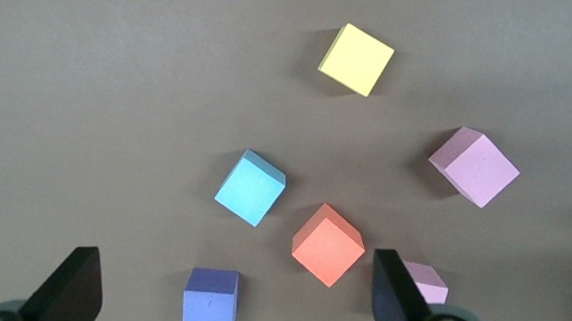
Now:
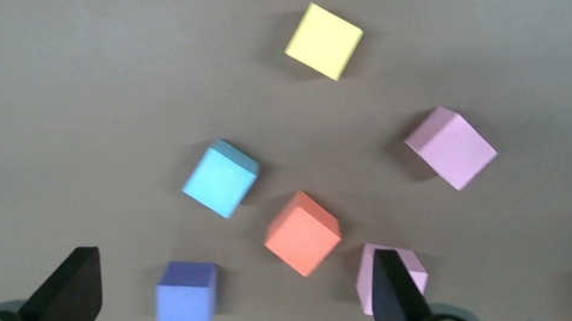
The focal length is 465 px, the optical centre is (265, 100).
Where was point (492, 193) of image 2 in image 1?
[512, 213]
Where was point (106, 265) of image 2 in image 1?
[129, 269]
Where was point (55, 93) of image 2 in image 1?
[92, 99]
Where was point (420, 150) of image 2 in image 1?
[445, 168]
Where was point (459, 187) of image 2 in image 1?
[481, 206]
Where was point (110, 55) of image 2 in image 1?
[147, 64]
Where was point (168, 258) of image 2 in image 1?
[193, 264]
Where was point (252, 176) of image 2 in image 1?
[282, 186]
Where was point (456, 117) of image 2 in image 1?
[481, 137]
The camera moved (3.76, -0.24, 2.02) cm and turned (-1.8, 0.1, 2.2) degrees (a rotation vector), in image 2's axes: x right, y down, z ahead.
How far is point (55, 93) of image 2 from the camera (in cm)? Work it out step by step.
Same point in image 1: (92, 99)
Lens distortion: small
Corrected for the turn = (92, 99) rotated by (1.8, -0.1, -2.2) degrees = (91, 91)
Disparity in x = 91 - 55 = 36 px
Pixels from centre = 91 - 265 = -174 px
Depth = (focal length * move right - pixels from centre * move ahead) / disparity = (465 * 3.76 - (-174) * 2.02) / 36 = (1748.4 - (-351.48)) / 36 = 2099.88 / 36 = 58.3 cm
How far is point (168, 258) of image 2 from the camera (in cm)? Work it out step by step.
Same point in image 1: (193, 264)
Lens distortion: small
Corrected for the turn = (193, 264) rotated by (1.8, -0.1, -2.2) degrees = (199, 250)
Disparity in x = 199 - 168 = 31 px
Pixels from centre = 199 - 265 = -66 px
Depth = (focal length * move right - pixels from centre * move ahead) / disparity = (465 * 3.76 - (-66) * 2.02) / 31 = (1748.4 - (-133.32)) / 31 = 1881.72 / 31 = 60.7 cm
